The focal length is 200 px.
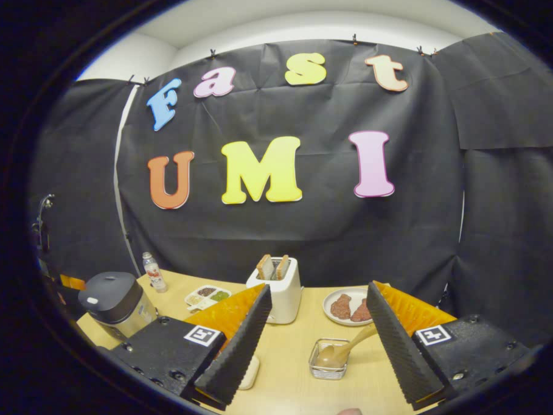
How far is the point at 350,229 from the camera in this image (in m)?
0.775

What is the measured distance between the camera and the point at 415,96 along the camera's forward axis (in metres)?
0.635

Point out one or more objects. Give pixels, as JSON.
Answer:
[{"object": "small wire-mesh chopstick holder", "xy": [326, 371]}, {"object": "light wooden table", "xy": [290, 392]}]

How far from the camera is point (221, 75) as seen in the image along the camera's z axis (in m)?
0.803

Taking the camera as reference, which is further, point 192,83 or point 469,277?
point 192,83

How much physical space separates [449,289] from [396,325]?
110.9 centimetres

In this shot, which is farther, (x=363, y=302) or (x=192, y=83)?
(x=192, y=83)

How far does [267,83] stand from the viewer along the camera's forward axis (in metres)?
0.789

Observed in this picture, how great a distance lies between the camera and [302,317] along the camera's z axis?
0.525m

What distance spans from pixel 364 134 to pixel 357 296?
28.98 inches

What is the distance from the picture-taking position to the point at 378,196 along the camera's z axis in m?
0.739

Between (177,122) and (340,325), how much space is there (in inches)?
47.34

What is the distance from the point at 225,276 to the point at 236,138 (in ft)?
2.411

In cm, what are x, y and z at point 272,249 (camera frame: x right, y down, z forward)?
(-2.3, 20.9, 84.2)

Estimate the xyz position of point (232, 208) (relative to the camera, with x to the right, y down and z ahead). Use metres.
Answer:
(-0.196, 0.004, 0.859)

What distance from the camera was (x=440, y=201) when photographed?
66.5cm

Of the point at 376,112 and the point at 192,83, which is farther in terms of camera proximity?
the point at 192,83

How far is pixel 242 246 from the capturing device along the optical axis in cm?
86.2
